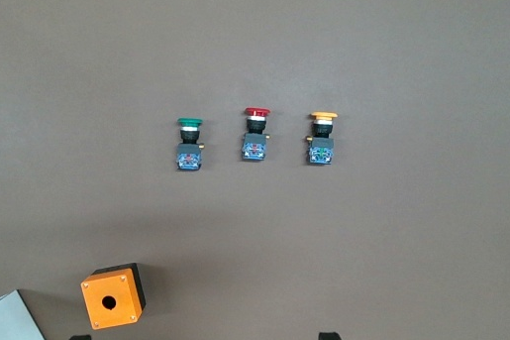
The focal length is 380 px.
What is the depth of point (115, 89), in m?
0.60
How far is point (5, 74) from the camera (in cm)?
59.7
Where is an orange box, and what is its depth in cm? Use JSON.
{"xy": [113, 290], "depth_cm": 58.1}
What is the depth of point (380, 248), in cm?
63.0
